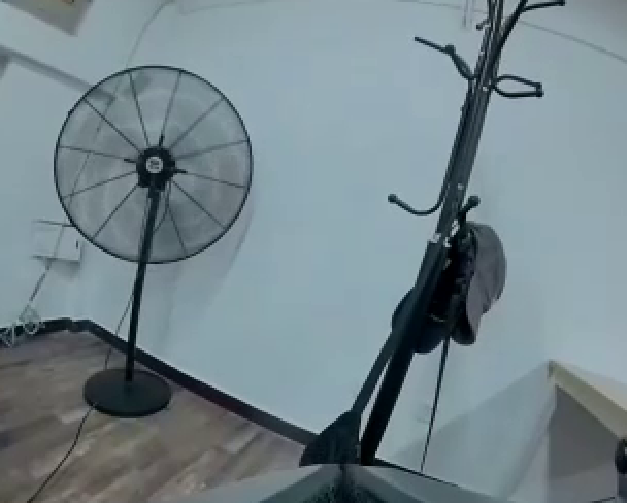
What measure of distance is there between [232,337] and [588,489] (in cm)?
190.3

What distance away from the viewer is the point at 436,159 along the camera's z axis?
1.25 metres

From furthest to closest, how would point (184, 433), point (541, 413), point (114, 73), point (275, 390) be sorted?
point (114, 73), point (275, 390), point (184, 433), point (541, 413)

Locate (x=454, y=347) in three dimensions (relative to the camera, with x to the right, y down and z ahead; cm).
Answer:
(57.6, 38.0, 115.3)

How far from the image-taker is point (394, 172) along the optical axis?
4.273ft

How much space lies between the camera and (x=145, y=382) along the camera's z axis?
145.5 cm

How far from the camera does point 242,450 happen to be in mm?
1172

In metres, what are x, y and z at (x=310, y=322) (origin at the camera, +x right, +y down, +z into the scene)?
(-0.016, 0.315, 1.369)

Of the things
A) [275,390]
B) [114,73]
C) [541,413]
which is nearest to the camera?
[541,413]

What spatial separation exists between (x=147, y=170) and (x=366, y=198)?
921 millimetres

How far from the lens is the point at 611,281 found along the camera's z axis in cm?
95.7

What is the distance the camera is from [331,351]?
132.6 centimetres

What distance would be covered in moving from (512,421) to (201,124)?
1826mm

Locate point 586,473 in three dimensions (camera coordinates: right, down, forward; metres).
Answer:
(1.228, 0.947, 0.872)

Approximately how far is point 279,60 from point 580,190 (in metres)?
1.52

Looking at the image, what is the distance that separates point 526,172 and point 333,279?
0.93 m

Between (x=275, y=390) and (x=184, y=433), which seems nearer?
(x=184, y=433)

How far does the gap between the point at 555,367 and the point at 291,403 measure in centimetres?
117.8

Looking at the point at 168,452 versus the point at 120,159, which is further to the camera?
the point at 120,159

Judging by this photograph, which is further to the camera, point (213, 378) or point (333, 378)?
point (213, 378)

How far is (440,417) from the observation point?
1.14 meters

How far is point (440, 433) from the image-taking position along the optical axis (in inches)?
44.50

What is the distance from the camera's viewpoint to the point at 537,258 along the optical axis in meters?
1.08
